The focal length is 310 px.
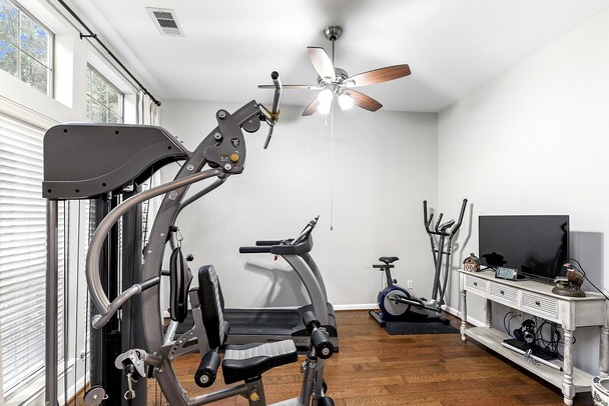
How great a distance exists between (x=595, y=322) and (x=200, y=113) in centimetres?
435

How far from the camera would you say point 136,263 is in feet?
4.79

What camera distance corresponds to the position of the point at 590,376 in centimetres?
229

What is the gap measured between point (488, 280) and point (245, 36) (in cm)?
304

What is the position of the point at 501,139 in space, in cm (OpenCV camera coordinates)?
(208, -67, 327)

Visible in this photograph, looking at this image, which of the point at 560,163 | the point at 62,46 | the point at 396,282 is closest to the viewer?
the point at 62,46

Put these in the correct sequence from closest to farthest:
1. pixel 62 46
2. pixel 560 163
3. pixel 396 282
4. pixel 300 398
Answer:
pixel 300 398, pixel 62 46, pixel 560 163, pixel 396 282

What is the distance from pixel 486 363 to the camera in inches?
109

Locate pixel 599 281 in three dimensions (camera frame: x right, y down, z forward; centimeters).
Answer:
(218, 58, 230)

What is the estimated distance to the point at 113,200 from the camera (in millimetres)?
1444

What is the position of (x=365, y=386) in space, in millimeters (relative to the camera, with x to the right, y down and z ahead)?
(463, 1408, 2377)

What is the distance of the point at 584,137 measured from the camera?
242 centimetres

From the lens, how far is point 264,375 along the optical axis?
2.53 m

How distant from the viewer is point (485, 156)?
3.51 meters

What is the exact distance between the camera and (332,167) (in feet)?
13.9

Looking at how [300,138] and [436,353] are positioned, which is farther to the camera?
[300,138]

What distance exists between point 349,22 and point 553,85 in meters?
1.90

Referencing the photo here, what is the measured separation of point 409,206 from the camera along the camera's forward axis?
4.38 metres

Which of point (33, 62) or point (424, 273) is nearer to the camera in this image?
point (33, 62)

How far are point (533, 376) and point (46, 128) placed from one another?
4.03 meters

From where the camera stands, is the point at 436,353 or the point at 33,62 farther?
the point at 436,353

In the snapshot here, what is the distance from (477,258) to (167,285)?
11.9ft

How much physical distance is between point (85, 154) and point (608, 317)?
3335 mm
